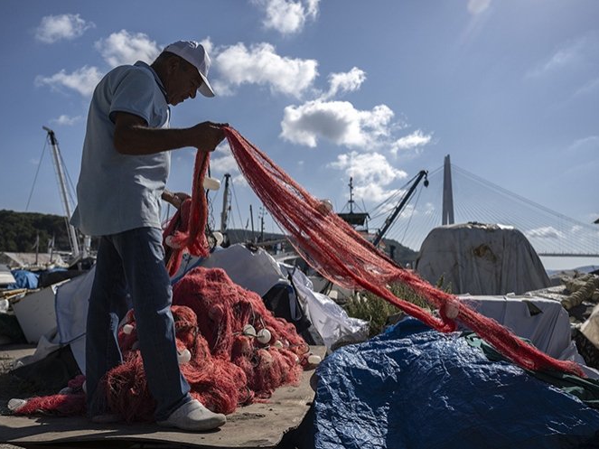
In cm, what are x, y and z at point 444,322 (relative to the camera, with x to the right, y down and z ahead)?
(70, 47, 222)

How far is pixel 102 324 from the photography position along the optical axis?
229 centimetres

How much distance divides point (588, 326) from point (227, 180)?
34.2m

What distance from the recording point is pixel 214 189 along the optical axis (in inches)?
104

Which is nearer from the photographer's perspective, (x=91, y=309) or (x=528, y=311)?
(x=91, y=309)

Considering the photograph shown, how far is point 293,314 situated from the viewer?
4.65m

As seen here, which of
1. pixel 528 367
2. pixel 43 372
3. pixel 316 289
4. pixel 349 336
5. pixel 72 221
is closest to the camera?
pixel 528 367

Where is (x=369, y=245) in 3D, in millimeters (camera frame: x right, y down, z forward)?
(365, 109, 2425)

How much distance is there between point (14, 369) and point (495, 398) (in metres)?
4.04

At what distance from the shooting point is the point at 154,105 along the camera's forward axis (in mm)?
2120

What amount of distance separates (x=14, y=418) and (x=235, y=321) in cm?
137

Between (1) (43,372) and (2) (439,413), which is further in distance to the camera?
(1) (43,372)

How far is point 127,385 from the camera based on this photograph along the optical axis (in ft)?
7.13

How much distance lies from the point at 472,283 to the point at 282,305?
8537 mm

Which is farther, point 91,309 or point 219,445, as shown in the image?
point 91,309

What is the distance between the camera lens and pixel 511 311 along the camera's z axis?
14.7 feet

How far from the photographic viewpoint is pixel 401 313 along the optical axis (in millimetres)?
4904

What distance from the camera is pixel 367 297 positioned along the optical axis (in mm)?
5849

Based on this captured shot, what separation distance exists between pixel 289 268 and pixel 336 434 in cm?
390

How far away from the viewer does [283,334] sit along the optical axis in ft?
11.5

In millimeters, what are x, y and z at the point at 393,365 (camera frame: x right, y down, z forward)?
(468, 702, 2303)

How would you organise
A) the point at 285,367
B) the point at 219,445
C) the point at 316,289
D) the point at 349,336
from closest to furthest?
the point at 219,445, the point at 285,367, the point at 349,336, the point at 316,289

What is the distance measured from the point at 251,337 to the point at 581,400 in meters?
1.94
